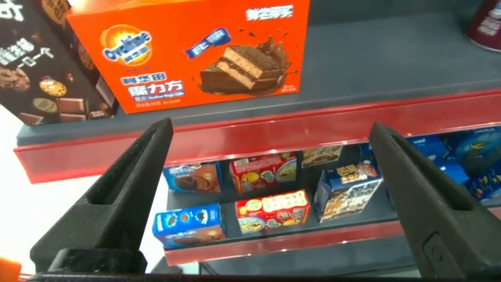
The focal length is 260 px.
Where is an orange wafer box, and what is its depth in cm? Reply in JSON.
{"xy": [185, 53], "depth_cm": 20.3}
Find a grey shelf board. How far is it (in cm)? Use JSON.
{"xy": [380, 59], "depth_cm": 28.7}
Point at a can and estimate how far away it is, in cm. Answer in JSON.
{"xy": [482, 34], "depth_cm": 28.7}
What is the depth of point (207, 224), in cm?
51.1
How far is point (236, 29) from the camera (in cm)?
19.2
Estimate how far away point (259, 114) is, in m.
0.242
